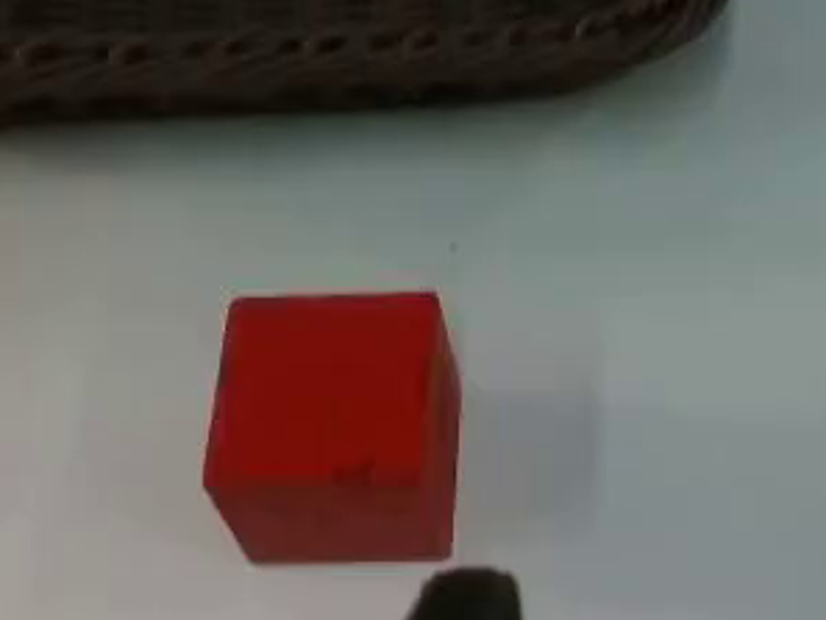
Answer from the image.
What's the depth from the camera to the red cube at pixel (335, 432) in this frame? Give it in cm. Around 37.5 cm.
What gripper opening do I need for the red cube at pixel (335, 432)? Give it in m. Around 0.058 m.
